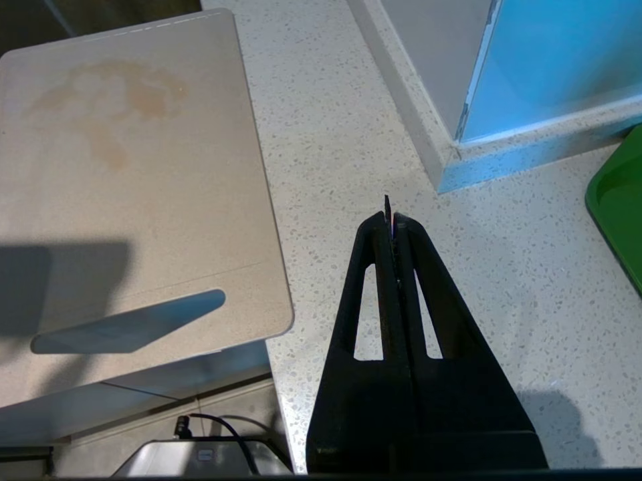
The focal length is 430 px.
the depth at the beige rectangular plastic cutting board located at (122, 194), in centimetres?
About 40.3 centimetres from the camera.
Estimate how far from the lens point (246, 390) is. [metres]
Somewhere near 1.121 metres.
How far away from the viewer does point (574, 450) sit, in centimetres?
It's 28.0 centimetres away.
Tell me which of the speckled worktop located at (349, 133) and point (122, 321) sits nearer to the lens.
Going with point (122, 321).
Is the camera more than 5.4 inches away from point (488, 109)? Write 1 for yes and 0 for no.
1
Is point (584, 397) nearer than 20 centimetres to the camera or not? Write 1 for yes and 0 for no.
0
